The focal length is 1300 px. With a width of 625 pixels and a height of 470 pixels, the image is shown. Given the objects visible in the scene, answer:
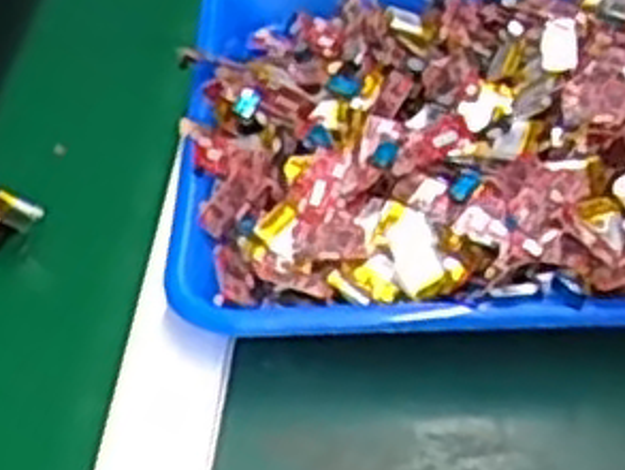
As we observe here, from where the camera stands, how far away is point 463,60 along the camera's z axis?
1.946 ft

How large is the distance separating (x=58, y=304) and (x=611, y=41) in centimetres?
26.3

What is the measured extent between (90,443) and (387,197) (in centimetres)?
15.1

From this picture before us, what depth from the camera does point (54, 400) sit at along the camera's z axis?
525mm

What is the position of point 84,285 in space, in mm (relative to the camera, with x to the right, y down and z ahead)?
(-98, 22, 570)

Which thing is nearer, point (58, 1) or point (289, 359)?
point (289, 359)

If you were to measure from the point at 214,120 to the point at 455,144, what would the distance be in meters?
0.103

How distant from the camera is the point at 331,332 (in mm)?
486

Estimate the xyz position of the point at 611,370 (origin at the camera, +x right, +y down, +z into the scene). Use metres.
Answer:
(0.114, 0.052, 0.488)

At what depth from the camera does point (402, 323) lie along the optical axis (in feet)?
1.583

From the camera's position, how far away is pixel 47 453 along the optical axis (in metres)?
0.503

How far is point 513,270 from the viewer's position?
49.2cm

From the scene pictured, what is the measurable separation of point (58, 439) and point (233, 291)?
8.8cm

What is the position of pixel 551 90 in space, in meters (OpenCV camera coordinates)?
(0.099, -0.060, 0.532)

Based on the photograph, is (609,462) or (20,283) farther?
(20,283)

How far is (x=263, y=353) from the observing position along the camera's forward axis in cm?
49.5

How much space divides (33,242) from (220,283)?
0.356ft

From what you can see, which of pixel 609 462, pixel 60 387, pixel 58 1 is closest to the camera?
pixel 609 462

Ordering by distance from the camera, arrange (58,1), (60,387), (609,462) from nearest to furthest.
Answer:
(609,462)
(60,387)
(58,1)

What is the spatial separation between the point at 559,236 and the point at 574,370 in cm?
5.2

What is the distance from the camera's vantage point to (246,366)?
492 millimetres

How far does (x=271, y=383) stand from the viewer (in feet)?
1.610

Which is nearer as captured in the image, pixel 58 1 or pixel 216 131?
pixel 216 131
